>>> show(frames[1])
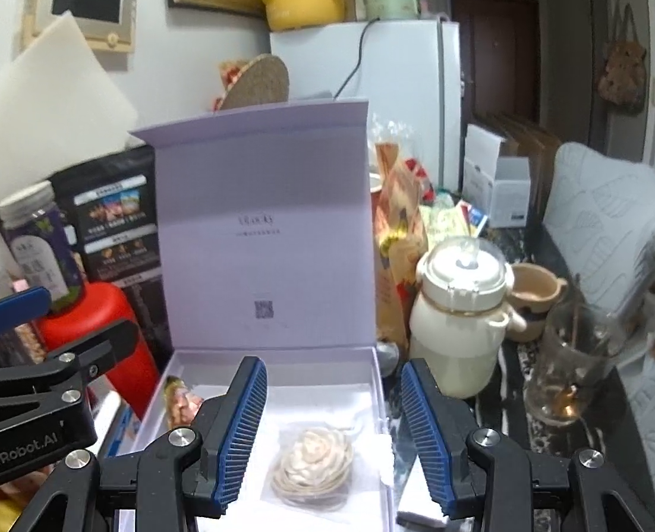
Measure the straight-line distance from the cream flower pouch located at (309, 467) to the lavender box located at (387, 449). roughly 0.070 m
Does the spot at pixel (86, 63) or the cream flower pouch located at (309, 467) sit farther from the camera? the spot at pixel (86, 63)
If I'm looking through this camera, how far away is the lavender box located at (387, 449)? roughly 0.255 m
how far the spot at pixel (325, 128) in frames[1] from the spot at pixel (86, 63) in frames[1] roughly 0.412 m
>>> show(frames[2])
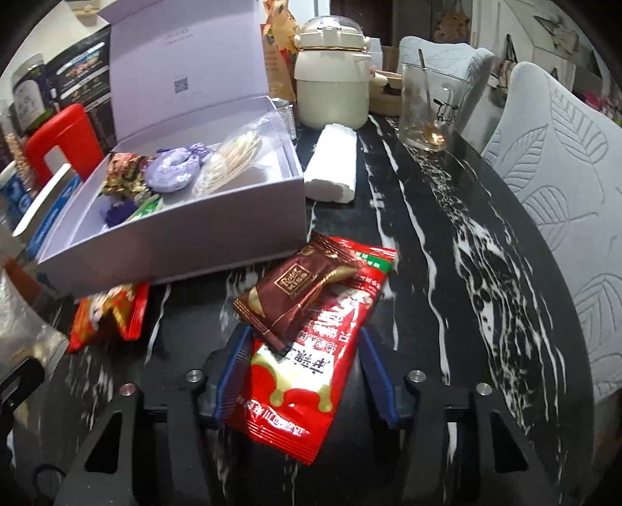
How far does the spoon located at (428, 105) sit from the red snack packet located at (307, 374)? roughly 0.297 m
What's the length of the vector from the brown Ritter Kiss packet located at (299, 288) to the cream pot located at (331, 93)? roughly 0.241 m
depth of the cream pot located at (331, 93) roughly 0.229 m
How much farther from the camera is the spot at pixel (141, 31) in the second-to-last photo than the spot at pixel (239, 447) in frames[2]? 0.435 m
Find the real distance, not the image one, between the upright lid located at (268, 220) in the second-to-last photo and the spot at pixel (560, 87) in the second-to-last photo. roughly 3.531 m
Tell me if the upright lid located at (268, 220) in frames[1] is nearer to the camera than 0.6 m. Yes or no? yes
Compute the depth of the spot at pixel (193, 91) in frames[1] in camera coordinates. roughly 0.723 m
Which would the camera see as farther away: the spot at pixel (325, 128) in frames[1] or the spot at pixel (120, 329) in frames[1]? the spot at pixel (325, 128) in frames[1]
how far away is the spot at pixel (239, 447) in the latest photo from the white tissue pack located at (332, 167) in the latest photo roughly 0.208 m
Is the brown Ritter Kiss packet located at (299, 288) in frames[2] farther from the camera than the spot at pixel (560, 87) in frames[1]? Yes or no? no
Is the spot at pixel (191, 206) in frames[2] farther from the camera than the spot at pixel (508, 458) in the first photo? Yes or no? yes
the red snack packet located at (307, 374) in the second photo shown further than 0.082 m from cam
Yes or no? yes
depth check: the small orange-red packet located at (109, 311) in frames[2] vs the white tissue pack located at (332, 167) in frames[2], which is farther the white tissue pack
